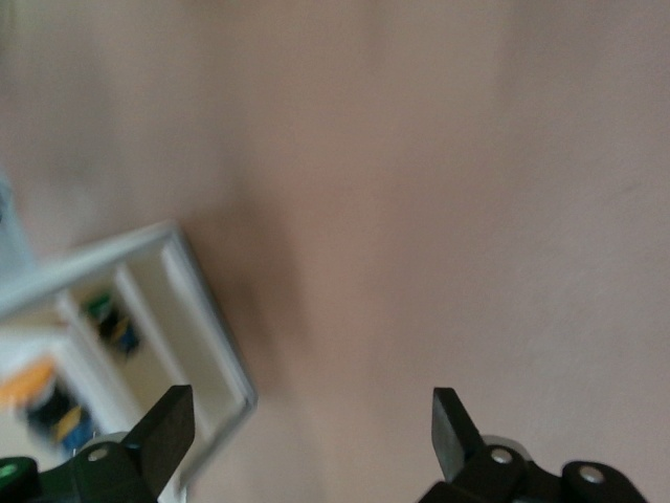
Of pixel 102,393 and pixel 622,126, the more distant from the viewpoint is pixel 102,393.
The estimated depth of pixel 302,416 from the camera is 552 mm.
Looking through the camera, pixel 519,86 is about 269 mm away.
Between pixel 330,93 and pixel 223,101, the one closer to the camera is pixel 330,93.
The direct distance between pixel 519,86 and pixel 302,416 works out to 468 mm.
